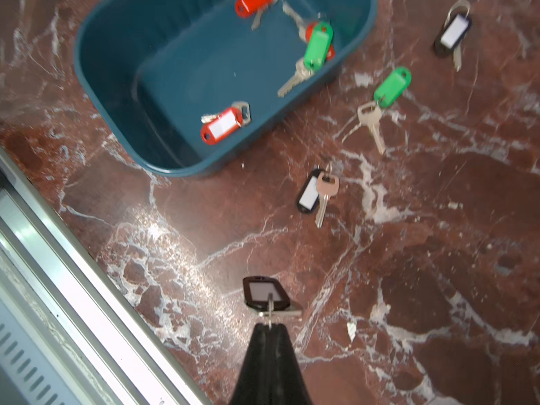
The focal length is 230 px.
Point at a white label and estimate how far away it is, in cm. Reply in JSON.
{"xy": [308, 197], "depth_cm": 24.2}
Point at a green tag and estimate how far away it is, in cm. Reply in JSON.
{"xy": [397, 81], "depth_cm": 24.9}
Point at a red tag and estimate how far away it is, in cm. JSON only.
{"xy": [224, 125], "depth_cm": 24.5}
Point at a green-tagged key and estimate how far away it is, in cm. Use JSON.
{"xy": [322, 33], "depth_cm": 24.7}
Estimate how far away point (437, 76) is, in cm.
25.1
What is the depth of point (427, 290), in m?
0.235
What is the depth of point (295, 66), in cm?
25.2
